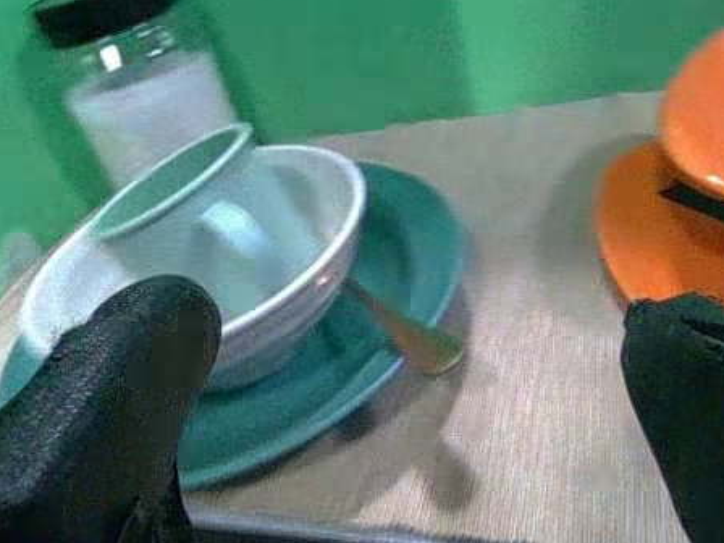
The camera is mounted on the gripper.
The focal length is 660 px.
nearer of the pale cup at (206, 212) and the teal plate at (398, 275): the pale cup
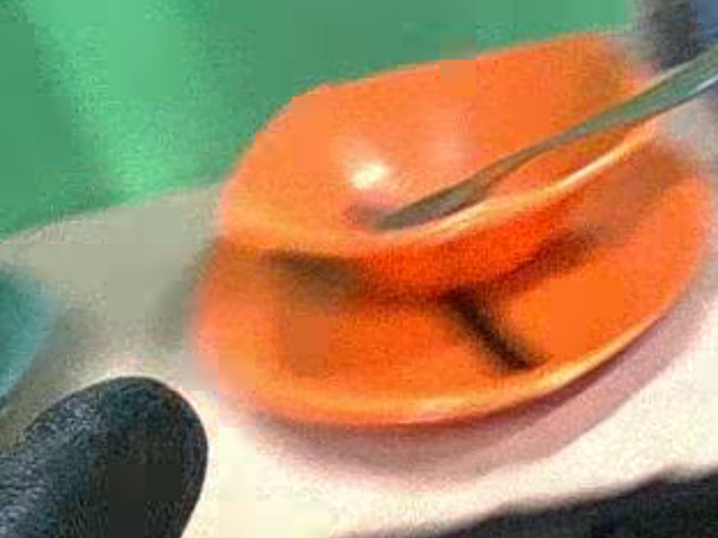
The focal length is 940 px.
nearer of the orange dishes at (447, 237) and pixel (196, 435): pixel (196, 435)
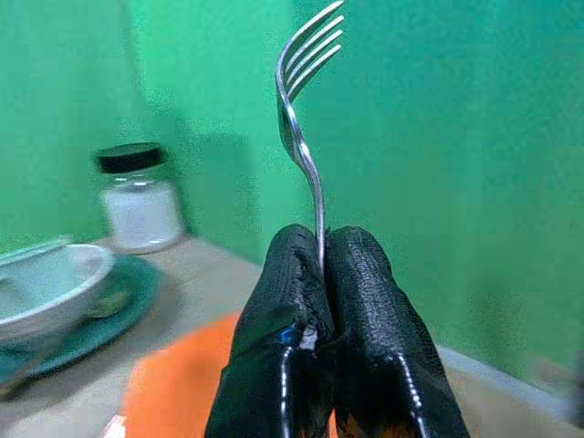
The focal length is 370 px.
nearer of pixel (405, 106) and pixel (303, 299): pixel (303, 299)
